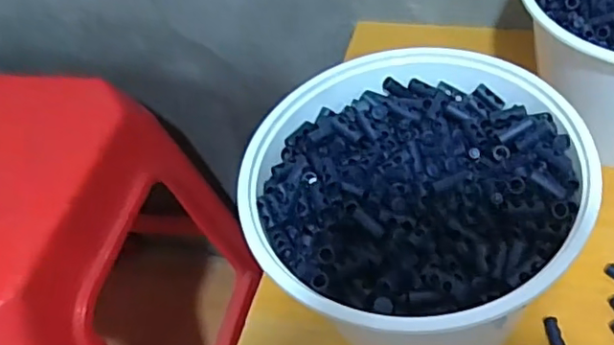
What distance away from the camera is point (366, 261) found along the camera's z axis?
0.268 metres

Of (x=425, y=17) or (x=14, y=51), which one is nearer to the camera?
(x=425, y=17)

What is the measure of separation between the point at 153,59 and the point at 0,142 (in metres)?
0.162

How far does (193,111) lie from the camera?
0.718m

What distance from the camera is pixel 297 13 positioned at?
0.573 m

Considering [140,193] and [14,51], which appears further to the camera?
[14,51]

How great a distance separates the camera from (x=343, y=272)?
0.263 m

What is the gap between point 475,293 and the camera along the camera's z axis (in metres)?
0.250

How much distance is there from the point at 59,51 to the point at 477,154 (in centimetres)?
52.9

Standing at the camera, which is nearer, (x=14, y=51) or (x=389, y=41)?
(x=389, y=41)

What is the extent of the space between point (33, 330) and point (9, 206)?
5.40 inches

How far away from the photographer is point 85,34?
64.9cm

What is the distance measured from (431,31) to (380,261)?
309 mm

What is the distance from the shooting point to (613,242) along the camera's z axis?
35.9cm

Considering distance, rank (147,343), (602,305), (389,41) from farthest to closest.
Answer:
(147,343)
(389,41)
(602,305)

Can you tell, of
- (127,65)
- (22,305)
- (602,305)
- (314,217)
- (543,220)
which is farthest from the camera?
(127,65)

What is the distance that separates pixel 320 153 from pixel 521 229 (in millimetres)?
110

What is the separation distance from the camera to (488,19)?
0.500 meters

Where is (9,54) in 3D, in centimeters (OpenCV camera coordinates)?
(-32.3, -13.1, 71.4)

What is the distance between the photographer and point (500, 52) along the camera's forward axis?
48.4cm

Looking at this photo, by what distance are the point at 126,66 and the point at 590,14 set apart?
0.491m

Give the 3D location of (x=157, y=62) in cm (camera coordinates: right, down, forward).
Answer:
(-15.5, -11.7, 66.4)

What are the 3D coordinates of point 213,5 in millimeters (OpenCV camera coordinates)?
(-86, -158, 585)
